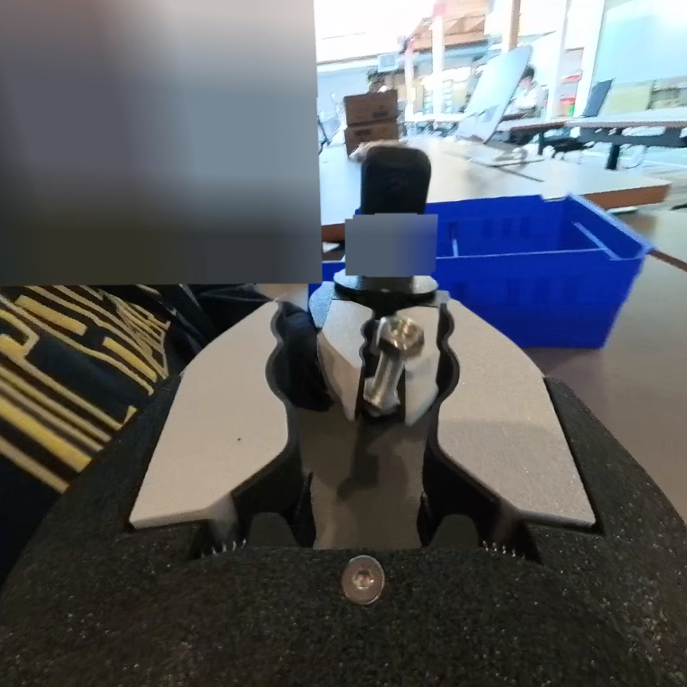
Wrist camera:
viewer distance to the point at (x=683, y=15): 3.644 m
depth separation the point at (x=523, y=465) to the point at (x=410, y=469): 0.183 m
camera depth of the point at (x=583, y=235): 0.376 m
